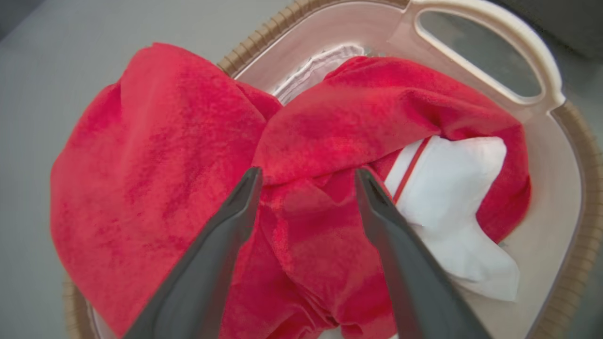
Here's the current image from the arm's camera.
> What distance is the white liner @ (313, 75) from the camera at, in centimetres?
20.6 cm
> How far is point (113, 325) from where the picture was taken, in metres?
0.117 m
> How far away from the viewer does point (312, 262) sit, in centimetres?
14.6 cm
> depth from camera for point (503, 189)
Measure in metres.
0.158 m
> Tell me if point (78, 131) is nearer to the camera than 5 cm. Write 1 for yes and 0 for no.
0
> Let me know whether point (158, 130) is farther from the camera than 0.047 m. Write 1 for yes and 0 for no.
1
